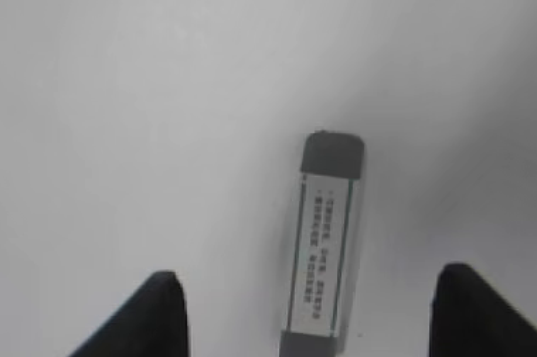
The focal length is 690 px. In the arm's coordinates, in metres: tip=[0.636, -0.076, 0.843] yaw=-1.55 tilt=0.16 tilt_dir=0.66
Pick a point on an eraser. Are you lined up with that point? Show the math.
Eraser: pixel (325, 251)
Going straight down, the gripper lands at: (328, 206)
Gap right in the image ≈ 0.000 m
Gap up in the image ≈ -0.012 m
Image right, in the arm's axes = (cos(yaw), sin(yaw)) = (cos(-1.55), sin(-1.55)) = (0.021, -1.000)
Image up, in the arm's axes = (-sin(yaw), cos(yaw)) = (1.000, 0.021)
Move = gap right × image right + gap up × image up = 0.000 × (0.021, -1.000) + (-0.012) × (1.000, 0.021) = (-0.012, 0.000) m
Goal = tip + move = (0.636, -0.076) + (-0.012, 0.000) = (0.624, -0.076) m
Length of the move = √((-0.012)² + 0.000²) = 0.012 m
Lined up (within 0.02 m)? 0.012 < 0.02, so yes
